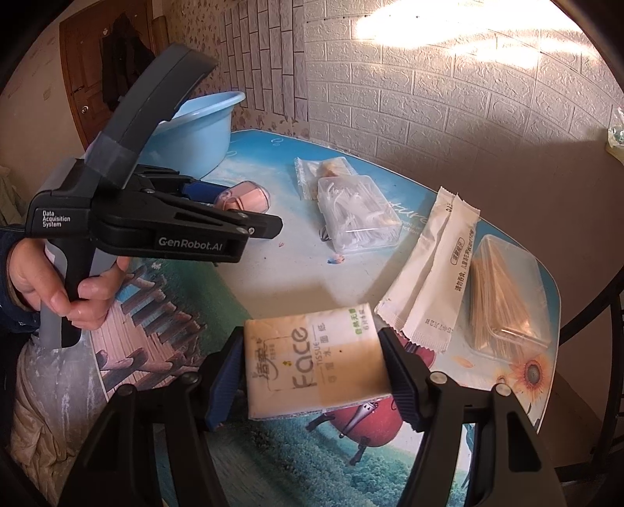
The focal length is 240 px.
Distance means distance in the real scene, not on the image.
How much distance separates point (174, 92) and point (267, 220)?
11.6 cm

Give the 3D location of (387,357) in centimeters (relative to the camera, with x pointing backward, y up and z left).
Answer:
(-9.6, -3.9, -3.3)

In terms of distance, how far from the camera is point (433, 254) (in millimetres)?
165

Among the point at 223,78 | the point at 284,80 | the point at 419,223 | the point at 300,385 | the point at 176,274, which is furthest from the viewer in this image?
the point at 223,78

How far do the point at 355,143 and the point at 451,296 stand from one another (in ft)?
2.286

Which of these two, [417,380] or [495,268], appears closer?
[417,380]

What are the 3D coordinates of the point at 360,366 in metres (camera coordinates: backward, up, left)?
(-0.095, -0.042, -0.020)

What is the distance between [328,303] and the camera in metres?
0.151

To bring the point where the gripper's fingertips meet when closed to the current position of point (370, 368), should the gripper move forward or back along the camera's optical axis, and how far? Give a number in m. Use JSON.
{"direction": "back", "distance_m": 0.035}

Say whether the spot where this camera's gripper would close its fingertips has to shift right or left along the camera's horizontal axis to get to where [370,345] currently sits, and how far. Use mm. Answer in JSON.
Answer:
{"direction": "right", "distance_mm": 25}

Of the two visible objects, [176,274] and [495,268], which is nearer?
[495,268]

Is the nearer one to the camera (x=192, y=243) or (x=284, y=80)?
(x=192, y=243)

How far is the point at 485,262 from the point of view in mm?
139

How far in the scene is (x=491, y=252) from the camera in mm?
139

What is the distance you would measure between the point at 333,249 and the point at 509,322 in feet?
0.448

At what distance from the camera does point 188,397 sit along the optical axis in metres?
0.061

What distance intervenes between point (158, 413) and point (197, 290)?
11.0 cm

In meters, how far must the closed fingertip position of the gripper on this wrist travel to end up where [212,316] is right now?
0.069

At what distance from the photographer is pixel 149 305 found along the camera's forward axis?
14.8 cm

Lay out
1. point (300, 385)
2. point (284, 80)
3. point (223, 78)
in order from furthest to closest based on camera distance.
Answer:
point (223, 78), point (284, 80), point (300, 385)

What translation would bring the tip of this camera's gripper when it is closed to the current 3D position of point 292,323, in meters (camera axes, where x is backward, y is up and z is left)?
(0.021, 0.011, 0.010)

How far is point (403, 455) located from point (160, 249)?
158 mm

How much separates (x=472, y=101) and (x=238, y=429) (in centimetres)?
66.3

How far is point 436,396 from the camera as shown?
0.065 meters

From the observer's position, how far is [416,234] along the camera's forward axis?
0.194 meters

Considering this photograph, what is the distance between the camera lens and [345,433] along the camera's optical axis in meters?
0.099

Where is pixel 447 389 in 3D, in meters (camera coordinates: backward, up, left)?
(-0.064, -0.042, -0.046)
